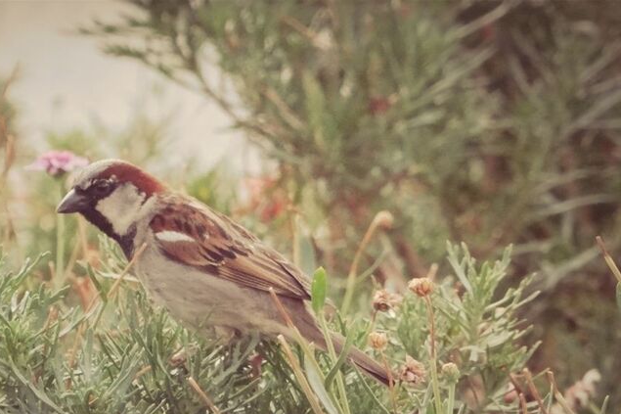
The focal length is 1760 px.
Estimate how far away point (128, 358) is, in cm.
59.0
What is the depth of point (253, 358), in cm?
64.5
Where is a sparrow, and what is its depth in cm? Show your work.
Location: (200, 259)
Opposite edges: (74, 177), (391, 383)
Span in pixels = √((391 − 74)² + (383 − 177)²) = 378 px
Actual span ≈ 14.9 cm
Depth = focal length × actual span ÷ span in pixels = 1760 × 14.9 ÷ 378 = 69.4 cm
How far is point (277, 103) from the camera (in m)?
0.935
